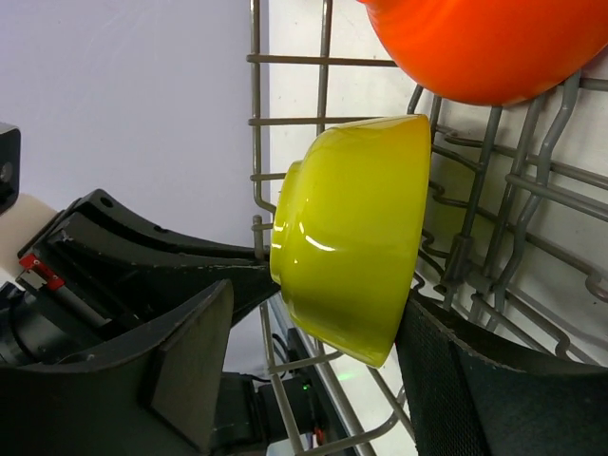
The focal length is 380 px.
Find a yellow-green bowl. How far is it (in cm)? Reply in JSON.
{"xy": [347, 232], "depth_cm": 12.4}
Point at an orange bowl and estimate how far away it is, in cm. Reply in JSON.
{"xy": [473, 51], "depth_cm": 11.6}
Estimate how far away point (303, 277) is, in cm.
13.0
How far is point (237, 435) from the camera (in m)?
0.377
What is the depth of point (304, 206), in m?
0.130
